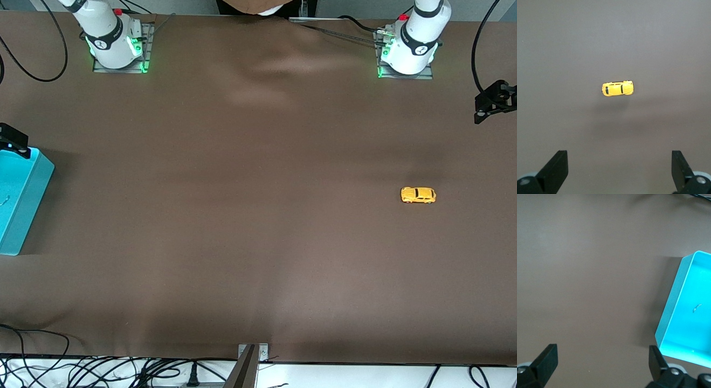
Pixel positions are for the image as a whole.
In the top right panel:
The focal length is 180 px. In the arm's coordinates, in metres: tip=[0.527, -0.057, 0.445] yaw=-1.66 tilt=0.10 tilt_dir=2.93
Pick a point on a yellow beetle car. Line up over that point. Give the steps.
Yellow beetle car: pixel (618, 89)
Going straight down, the gripper lands at: (629, 81)
Gap right in the picture ≈ -0.037 m
Gap up in the picture ≈ -0.021 m
Picture right, in the arm's axes = (cos(yaw), sin(yaw)) = (cos(-1.66), sin(-1.66)) = (-0.089, -0.996)
Picture up, in the arm's axes = (-sin(yaw), cos(yaw)) = (0.996, -0.089)
Move = gap right × picture right + gap up × picture up = -0.037 × (-0.089, -0.996) + (-0.021) × (0.996, -0.089) = (-0.018, 0.039) m
Goal = tip + move = (0.527, -0.057) + (-0.018, 0.039) = (0.509, -0.018) m
Distance to move = √((-0.018)² + 0.039²) = 0.043 m
Already lined up (within 0.02 m)? 0.043 ≥ 0.02, so no
